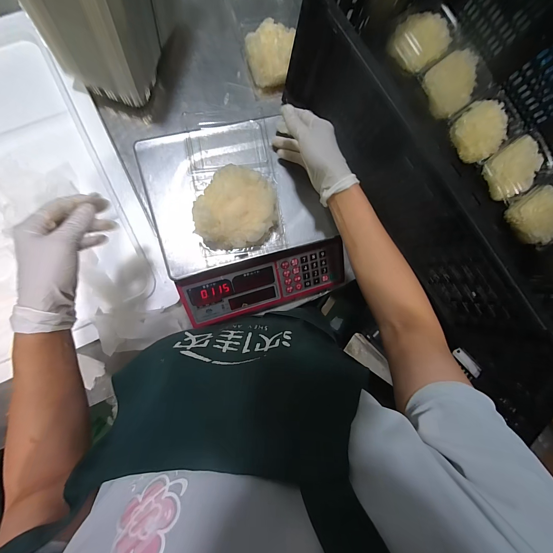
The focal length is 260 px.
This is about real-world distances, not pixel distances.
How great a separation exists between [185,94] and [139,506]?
0.62 m

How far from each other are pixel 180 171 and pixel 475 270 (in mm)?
483

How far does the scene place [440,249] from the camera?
445mm

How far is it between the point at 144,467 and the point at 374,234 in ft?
1.09

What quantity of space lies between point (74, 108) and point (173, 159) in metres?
0.23

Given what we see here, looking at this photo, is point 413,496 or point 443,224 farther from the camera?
point 443,224

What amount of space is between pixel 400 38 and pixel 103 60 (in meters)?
0.54

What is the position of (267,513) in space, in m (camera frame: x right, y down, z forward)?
(-0.006, 0.149, 0.166)

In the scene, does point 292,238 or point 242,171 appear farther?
point 292,238

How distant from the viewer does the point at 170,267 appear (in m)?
0.40

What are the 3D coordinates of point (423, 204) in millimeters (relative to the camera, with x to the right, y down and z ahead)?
(231, -113, 415)

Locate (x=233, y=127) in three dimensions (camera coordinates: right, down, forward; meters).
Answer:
(-0.068, -0.239, 0.425)

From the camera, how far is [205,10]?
0.54m

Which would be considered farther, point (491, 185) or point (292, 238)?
point (491, 185)

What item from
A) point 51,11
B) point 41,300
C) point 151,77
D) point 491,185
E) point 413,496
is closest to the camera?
point 413,496

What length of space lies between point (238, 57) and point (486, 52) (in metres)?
0.49

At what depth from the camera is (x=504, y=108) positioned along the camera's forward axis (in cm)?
54.3

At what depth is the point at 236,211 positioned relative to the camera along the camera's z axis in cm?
36.7

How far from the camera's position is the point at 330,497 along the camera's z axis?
164 millimetres

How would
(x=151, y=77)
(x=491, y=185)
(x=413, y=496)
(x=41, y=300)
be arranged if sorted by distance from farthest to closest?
(x=491, y=185) > (x=151, y=77) > (x=41, y=300) > (x=413, y=496)

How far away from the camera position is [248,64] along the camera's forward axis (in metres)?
0.55

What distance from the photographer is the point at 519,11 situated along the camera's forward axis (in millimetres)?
457

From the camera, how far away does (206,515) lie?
0.17m
